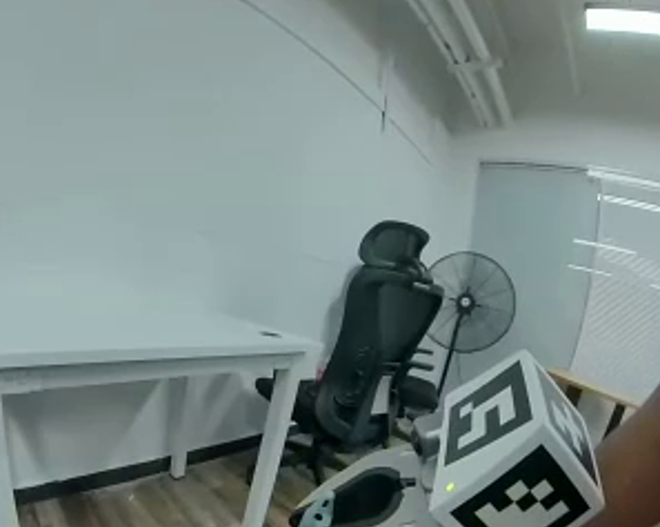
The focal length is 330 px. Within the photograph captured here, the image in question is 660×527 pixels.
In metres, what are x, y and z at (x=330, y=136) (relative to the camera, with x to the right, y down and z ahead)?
(0.020, -0.652, 1.851)

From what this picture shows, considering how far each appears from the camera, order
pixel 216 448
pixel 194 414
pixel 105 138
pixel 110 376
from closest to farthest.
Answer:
pixel 110 376, pixel 105 138, pixel 194 414, pixel 216 448

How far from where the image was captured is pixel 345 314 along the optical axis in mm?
1155

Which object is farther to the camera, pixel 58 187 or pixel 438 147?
pixel 438 147

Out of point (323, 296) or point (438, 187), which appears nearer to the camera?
point (323, 296)

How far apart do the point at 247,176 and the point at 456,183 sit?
7.907ft

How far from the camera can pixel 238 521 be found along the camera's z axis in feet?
3.211

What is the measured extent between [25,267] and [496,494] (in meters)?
1.112

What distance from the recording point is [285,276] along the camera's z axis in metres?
1.633

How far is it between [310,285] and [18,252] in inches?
52.40

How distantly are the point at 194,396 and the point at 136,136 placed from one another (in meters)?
1.009

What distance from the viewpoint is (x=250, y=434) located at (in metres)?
1.514

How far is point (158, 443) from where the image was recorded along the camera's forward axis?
3.568 ft

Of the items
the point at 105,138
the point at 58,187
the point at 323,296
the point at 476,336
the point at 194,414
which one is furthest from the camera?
the point at 476,336

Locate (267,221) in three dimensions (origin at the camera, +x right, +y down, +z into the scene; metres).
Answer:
(-0.263, -0.190, 1.523)

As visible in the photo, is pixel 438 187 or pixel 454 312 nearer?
pixel 454 312

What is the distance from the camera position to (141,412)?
1.024m

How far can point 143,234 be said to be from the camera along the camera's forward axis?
3.435ft

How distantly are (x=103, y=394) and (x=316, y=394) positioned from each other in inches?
30.50

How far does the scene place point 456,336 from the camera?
2725mm

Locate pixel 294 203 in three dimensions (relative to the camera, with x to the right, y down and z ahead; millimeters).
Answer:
(-158, -282, 1653)

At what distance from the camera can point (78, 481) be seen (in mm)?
792

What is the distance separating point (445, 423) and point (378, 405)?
114.0 cm
